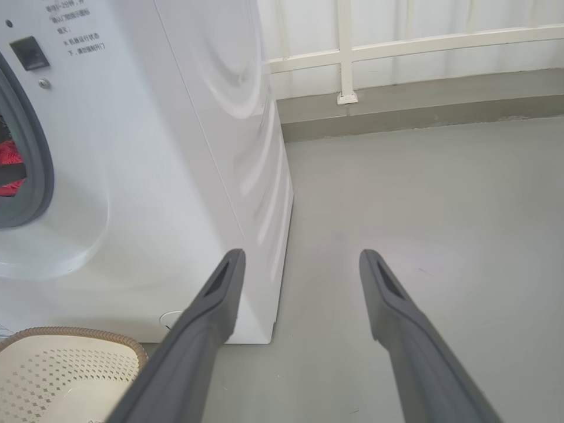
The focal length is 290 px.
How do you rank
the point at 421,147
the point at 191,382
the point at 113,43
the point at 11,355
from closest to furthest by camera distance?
the point at 191,382 → the point at 113,43 → the point at 11,355 → the point at 421,147

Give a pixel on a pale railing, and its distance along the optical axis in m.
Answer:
(446,40), 1.011 m

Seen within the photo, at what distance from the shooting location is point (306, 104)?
1.203m

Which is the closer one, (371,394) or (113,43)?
(113,43)

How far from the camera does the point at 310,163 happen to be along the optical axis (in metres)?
1.006

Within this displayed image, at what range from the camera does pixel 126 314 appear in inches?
18.25

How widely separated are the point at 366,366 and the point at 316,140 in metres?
0.860

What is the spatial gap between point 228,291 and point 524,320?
1.922 feet

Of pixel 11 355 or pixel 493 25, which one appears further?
pixel 493 25

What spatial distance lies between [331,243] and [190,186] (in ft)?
1.537

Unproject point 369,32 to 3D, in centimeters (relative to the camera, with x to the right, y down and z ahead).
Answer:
(31.5, -64.2, 106.8)

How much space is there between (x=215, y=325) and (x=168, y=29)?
0.859ft

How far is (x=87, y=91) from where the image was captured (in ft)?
0.764

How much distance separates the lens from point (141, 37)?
0.721ft

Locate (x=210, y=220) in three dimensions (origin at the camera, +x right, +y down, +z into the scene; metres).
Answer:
(-0.075, 0.010, 0.307)

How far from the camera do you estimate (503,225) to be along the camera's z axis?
0.624 m

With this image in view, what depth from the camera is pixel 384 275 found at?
9.1cm

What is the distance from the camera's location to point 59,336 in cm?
45.5
